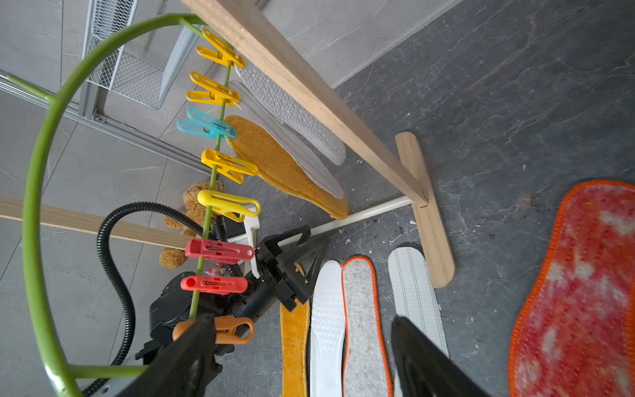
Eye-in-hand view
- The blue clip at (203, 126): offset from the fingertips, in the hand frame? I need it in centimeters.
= left: 10.1 / up: 5.0 / forward: 16.0
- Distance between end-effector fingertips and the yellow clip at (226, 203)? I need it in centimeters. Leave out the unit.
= 14.7
